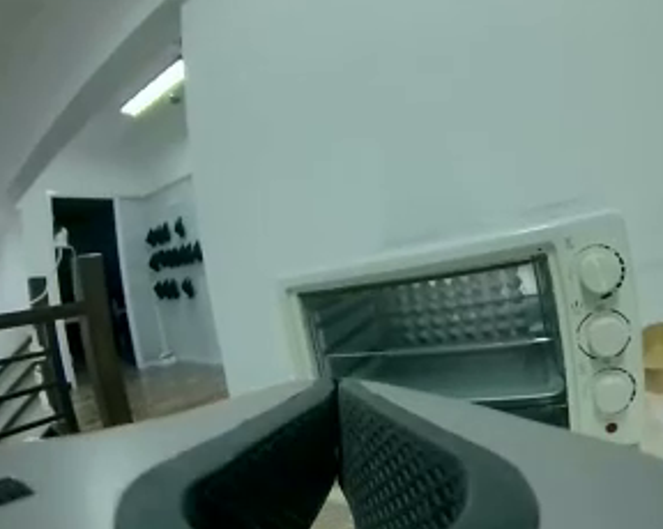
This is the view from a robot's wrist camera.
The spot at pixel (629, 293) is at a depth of 277 mm.
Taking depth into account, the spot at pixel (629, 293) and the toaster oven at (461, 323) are 340 mm apart.
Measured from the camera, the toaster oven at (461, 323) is 605 mm away.
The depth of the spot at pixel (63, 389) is 1574 mm.
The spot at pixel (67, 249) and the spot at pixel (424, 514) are 2318 mm apart.
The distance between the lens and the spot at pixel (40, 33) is 1952 mm.
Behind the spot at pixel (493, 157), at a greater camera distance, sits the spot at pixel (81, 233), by 3240 mm.
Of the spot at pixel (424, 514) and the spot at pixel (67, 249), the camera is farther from the spot at pixel (67, 249).
